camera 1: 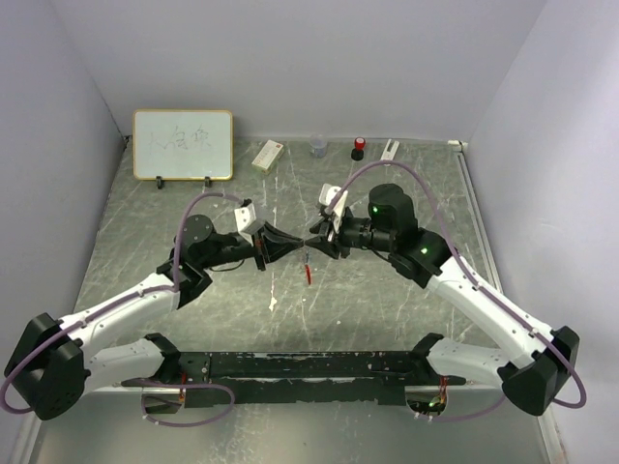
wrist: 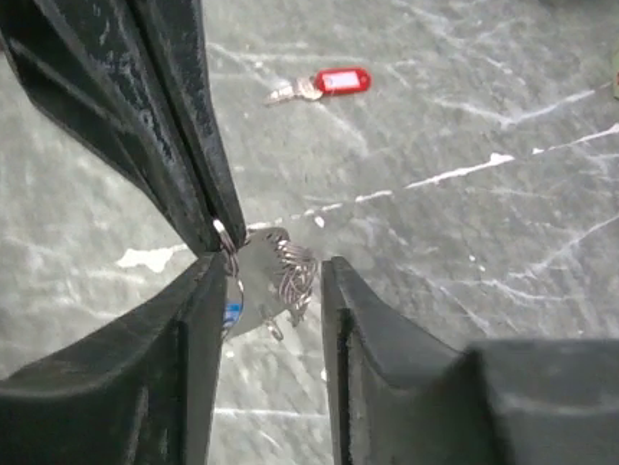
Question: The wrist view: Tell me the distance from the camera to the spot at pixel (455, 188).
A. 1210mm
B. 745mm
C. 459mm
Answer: C. 459mm

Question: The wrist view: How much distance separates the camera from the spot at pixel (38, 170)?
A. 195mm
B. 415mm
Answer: B. 415mm

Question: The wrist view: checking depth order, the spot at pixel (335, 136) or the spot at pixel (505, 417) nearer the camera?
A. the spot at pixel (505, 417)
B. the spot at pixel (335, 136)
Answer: A. the spot at pixel (505, 417)

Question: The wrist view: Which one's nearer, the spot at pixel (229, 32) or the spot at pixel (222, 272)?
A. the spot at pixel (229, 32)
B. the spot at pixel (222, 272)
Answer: B. the spot at pixel (222, 272)

